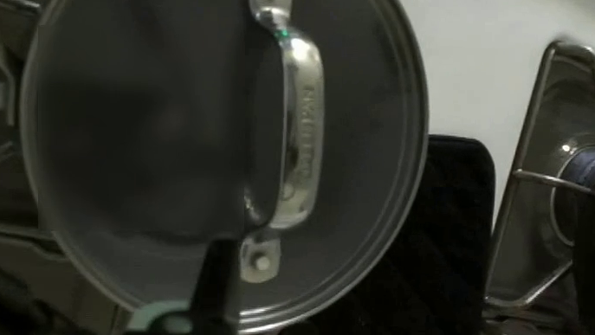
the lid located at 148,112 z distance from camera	23.4cm
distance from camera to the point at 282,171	22.3cm
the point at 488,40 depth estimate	45.8cm
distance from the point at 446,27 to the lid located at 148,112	26.8cm
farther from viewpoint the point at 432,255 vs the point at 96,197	the point at 432,255
